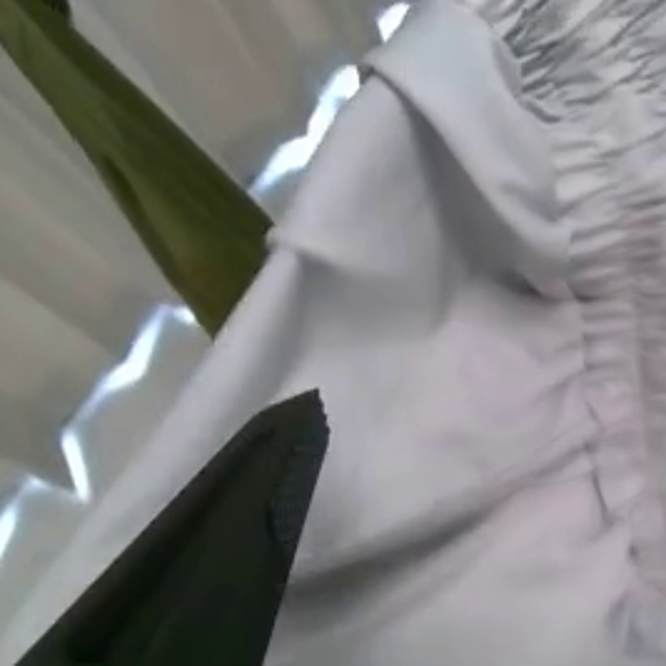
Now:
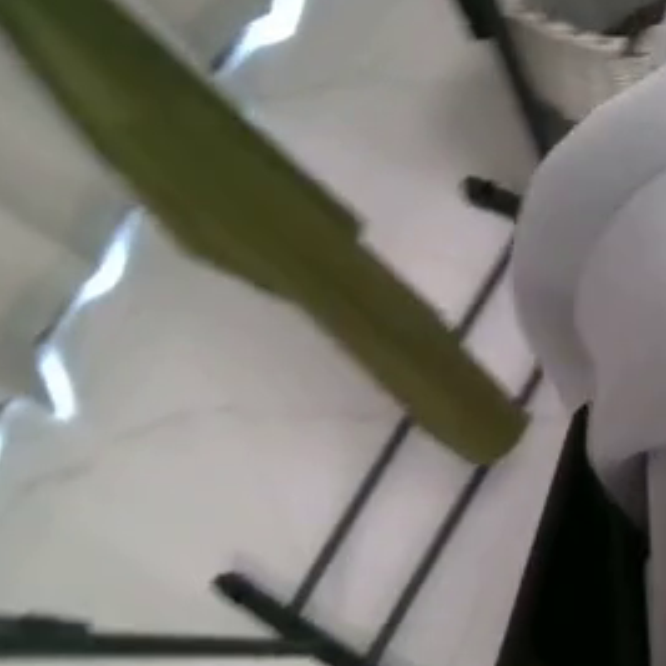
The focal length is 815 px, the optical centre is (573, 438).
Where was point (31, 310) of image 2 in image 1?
[58, 394]
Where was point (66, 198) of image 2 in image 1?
[100, 291]
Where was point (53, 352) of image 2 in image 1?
[74, 435]
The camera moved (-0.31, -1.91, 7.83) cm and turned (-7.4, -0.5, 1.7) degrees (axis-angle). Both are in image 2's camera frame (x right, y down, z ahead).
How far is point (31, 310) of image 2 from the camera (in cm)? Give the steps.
In image 1: (58, 394)
Lens distortion: too large to triangulate
Depth ≈ 135.6 cm
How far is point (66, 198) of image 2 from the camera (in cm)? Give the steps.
In image 1: (100, 291)
Lens distortion: too large to triangulate
Depth ≈ 133.2 cm
